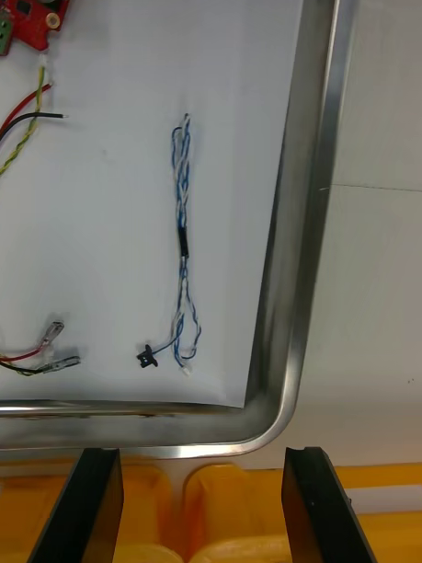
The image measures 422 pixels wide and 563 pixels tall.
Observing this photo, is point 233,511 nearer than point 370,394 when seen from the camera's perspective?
Yes

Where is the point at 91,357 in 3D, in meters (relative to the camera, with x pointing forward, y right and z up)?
(0.230, -0.076, -0.049)

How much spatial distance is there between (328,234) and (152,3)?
159 mm

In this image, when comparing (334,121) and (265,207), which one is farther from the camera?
(265,207)

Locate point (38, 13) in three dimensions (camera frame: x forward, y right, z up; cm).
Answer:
(16.7, -8.1, 12.6)

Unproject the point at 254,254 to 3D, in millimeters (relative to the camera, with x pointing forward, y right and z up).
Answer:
(226, 27, 17)

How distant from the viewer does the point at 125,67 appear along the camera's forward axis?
7.26 inches

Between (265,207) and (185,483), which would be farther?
(185,483)

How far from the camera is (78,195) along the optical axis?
0.656 feet

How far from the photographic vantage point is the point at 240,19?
0.608ft

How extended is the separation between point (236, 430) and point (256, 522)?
5.6 centimetres

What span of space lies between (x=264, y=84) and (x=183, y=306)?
136mm

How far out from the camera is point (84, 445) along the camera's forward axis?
0.220m

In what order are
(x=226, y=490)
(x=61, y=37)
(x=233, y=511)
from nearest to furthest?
(x=61, y=37), (x=233, y=511), (x=226, y=490)

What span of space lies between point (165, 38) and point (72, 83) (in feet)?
0.173

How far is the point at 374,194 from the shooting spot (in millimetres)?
228

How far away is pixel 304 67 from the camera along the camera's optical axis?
0.191 meters

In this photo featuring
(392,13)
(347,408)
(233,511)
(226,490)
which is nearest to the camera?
(392,13)

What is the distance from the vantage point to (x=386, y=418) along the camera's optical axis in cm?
28.7

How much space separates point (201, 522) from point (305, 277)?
18.5 cm

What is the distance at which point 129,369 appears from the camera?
0.237 m

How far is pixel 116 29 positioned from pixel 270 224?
131mm

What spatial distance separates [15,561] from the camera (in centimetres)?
19.0
